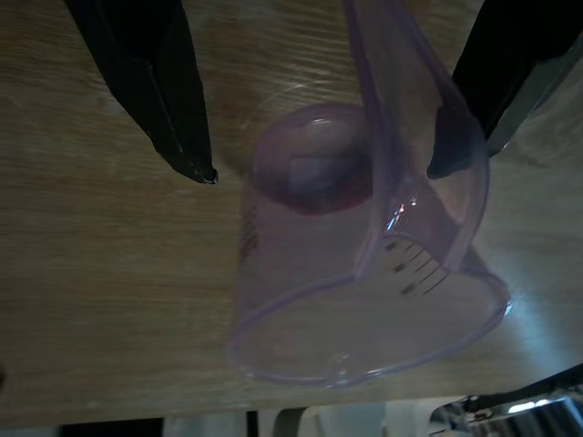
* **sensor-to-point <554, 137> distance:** 0.214 meters.
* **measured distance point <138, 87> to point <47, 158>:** 0.141 meters.
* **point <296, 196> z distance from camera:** 0.216 meters.
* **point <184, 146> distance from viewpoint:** 0.086 meters.
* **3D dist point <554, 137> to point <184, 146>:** 0.222 meters.
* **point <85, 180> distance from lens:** 0.190 meters.
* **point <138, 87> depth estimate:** 0.069 meters.
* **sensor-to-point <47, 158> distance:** 0.177 meters.
